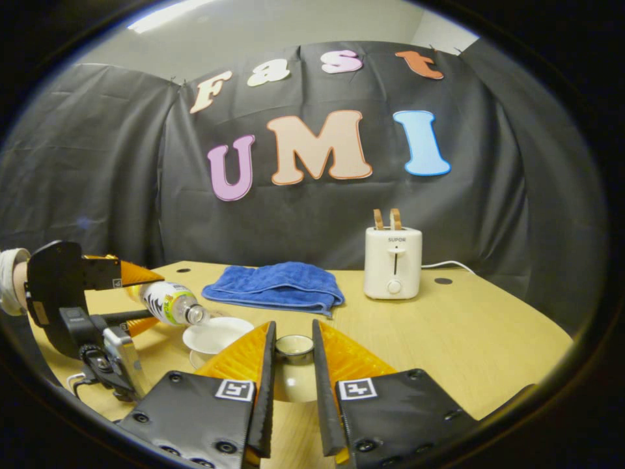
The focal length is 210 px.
* **3D distance between the towel at (275, 287) and the toaster at (390, 262) (mm):** 256
* **range pixel (398, 178) to pixel (308, 151) (mm):** 352
* **camera range to pixel (411, 131) (mm):** 591
* **depth reading for the towel at (275, 287) (mm):** 442
* **camera distance difference pixel (221, 198) vs pixel (448, 151) (mm):** 328
* **far object the toaster at (390, 262) vs pixel (132, 153):** pixel (132, 153)
* **depth to pixel (308, 151) (mm):** 740
